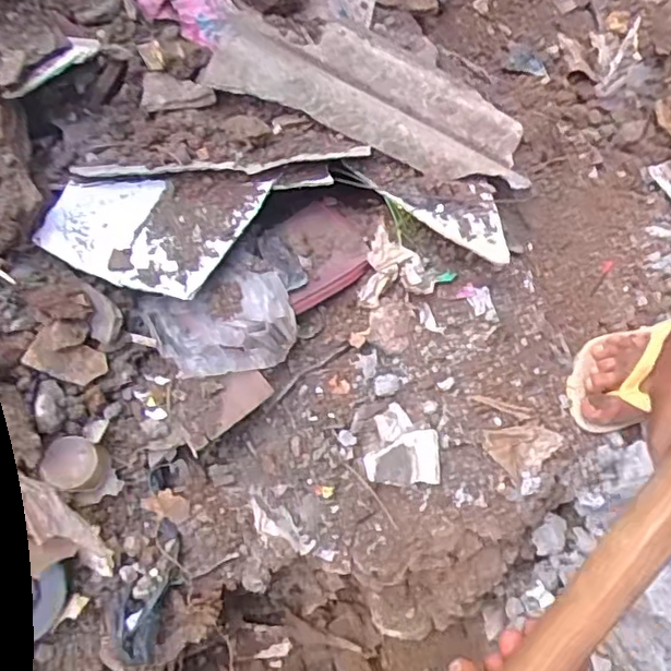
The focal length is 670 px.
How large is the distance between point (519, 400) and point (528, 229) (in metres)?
0.185

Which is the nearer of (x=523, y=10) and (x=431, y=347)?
(x=431, y=347)

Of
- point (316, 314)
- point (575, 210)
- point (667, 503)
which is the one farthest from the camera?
point (575, 210)

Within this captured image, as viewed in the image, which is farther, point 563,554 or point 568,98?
point 568,98

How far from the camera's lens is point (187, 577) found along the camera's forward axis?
597 mm

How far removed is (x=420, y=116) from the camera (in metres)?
0.669

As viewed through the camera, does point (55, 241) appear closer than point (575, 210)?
Yes

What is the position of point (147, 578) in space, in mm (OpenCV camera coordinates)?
(-161, 209, 576)

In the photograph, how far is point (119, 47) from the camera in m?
0.599

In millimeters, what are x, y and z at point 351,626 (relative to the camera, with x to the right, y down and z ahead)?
(18, 329, 756)

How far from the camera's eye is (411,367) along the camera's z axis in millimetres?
664

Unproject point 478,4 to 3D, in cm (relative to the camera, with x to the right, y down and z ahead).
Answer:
(18.4, -42.6, 86.2)

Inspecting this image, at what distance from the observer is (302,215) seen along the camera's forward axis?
68.2 centimetres

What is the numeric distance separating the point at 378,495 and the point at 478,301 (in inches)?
8.54

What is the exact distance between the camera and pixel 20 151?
574 millimetres

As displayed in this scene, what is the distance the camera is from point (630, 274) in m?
0.768

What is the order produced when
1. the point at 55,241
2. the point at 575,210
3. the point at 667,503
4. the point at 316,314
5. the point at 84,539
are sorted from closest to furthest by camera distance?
the point at 667,503, the point at 84,539, the point at 55,241, the point at 316,314, the point at 575,210

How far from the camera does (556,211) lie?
739mm

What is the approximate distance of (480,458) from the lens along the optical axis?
2.157 feet

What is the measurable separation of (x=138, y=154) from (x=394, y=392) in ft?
1.064

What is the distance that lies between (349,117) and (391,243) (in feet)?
0.410

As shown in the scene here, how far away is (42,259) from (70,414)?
13.9cm

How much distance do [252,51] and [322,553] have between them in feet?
1.507
